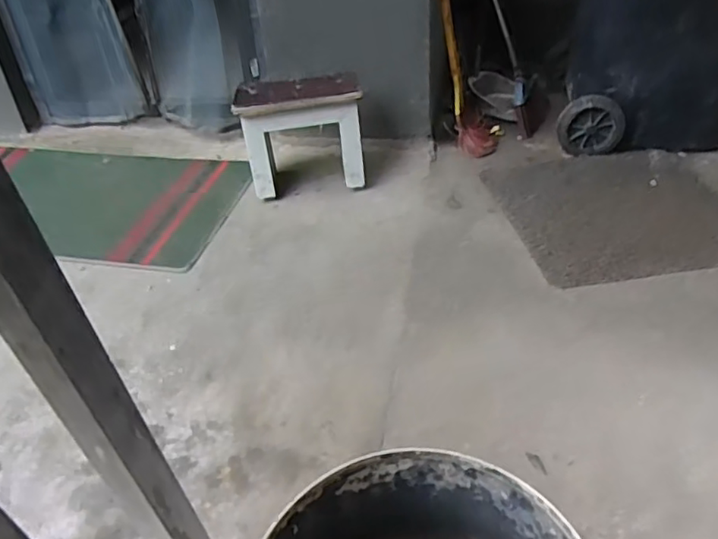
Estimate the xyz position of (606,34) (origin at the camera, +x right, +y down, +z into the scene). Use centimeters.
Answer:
(66.6, -63.2, 163.4)

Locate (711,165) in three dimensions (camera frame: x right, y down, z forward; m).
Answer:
(0.971, -0.285, 1.673)

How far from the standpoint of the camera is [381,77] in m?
1.638

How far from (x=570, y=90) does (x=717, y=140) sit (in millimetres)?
432

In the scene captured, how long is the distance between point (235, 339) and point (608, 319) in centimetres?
75.1

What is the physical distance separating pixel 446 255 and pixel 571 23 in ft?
3.053

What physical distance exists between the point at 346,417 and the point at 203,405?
26.5 cm

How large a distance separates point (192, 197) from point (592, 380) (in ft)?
3.518

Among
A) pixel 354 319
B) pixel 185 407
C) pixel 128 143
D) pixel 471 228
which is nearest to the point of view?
pixel 185 407

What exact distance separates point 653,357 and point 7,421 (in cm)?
120.5

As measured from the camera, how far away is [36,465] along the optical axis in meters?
1.028

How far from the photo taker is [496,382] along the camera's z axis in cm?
111.0

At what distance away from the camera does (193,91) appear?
5.899ft

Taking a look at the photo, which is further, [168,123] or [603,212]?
[168,123]

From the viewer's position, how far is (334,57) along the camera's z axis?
1638 millimetres

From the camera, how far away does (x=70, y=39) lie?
176.5cm

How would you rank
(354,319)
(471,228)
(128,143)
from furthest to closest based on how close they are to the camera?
(128,143)
(471,228)
(354,319)

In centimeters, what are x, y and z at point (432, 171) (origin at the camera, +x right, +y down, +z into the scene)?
(19.8, -26.6, 164.1)

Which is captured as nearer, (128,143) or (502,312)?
(502,312)

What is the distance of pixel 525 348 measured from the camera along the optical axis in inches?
46.25

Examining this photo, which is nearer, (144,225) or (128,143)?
(144,225)

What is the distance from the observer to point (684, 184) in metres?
1.586

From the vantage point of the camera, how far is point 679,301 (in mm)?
1265
